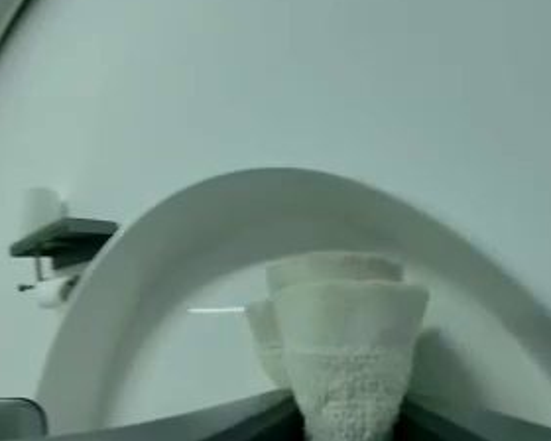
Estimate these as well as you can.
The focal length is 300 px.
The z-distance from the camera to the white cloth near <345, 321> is 80 millimetres.
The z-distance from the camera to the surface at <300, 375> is 85 millimetres.
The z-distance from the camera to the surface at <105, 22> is 618 millimetres.
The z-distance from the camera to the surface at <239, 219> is 166 millimetres.
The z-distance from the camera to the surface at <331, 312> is 82 millimetres.
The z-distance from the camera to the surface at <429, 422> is 63 millimetres.
